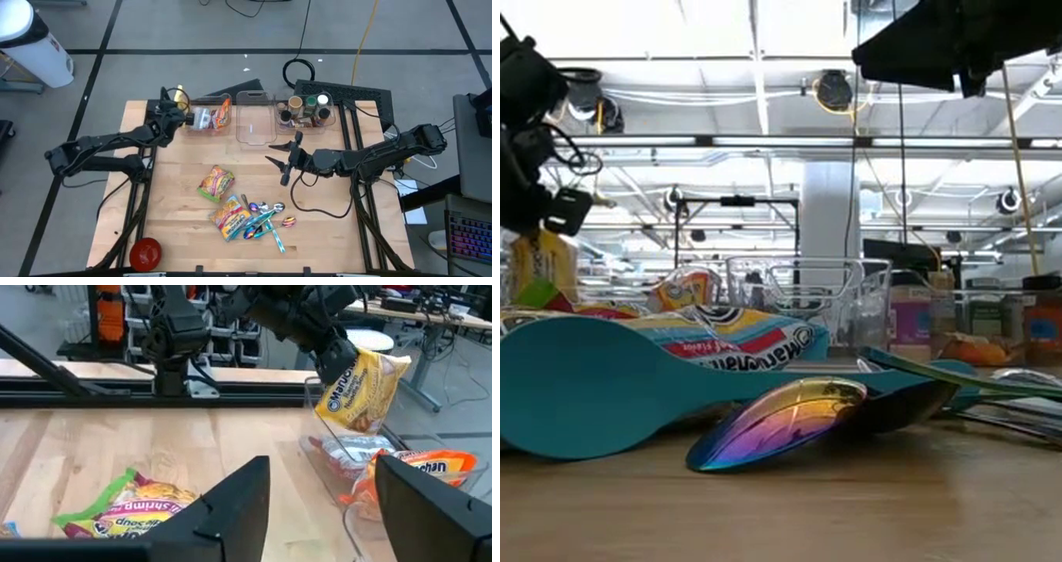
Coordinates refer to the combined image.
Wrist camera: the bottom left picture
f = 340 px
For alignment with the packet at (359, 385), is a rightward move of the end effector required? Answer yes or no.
yes
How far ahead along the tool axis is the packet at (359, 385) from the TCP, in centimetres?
33.6
